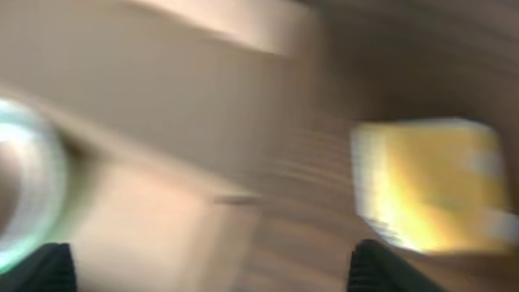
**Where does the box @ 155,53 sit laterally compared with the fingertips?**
Just about 33 millimetres to the left.

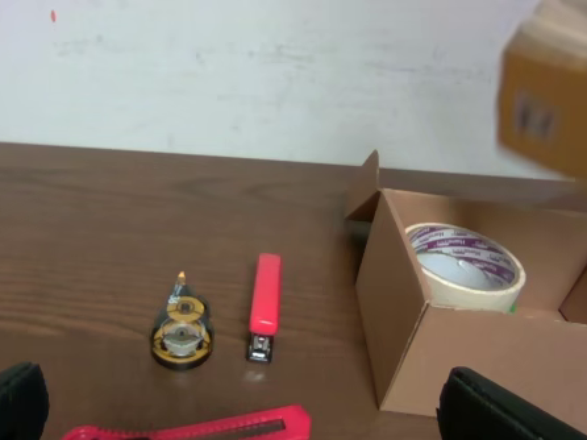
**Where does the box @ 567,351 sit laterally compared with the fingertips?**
Just about 182 millimetres to the right.

